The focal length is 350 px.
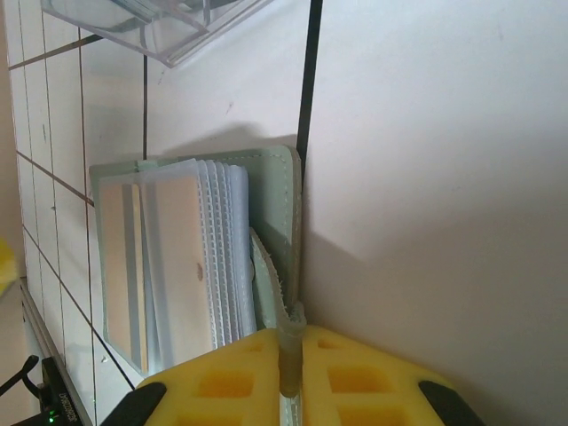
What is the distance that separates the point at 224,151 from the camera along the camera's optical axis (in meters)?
0.118

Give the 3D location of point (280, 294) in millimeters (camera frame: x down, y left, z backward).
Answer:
(20, 1, -89)

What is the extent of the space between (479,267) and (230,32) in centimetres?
9.6

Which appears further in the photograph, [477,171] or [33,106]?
[33,106]

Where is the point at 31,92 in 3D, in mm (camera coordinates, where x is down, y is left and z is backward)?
(-123, 250, -344)

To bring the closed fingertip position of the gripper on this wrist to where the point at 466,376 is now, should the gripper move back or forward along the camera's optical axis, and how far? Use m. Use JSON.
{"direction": "back", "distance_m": 0.026}

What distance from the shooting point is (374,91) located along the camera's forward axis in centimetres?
7.5

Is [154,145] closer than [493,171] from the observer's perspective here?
No

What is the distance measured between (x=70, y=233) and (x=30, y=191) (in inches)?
7.09

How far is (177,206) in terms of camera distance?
10.8cm

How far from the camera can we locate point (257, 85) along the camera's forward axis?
0.102 metres

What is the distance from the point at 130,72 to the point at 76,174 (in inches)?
4.86

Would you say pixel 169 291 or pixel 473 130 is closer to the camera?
pixel 473 130

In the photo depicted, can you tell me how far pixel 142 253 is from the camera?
5.61 inches

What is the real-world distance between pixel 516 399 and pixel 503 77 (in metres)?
0.056

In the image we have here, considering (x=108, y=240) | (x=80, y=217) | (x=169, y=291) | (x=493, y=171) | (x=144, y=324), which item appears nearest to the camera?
(x=493, y=171)

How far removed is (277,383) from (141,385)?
25 mm

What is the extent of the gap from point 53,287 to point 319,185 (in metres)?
0.386

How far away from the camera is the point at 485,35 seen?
0.059m

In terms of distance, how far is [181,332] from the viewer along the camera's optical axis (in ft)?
0.389

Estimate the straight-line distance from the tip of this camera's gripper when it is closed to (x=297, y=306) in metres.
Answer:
0.011

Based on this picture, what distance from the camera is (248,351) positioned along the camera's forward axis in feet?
0.253

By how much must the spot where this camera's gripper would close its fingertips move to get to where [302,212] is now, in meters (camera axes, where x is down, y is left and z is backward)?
(-0.036, -0.003, -0.001)

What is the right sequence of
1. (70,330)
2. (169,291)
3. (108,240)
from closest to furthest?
(169,291), (108,240), (70,330)

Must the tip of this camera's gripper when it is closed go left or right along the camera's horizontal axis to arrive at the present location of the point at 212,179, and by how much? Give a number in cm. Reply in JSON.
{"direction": "left", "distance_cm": 2.1}

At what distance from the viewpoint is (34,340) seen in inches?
19.04

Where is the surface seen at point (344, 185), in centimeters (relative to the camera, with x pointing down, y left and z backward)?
(-0.8, -1.5, -8.3)
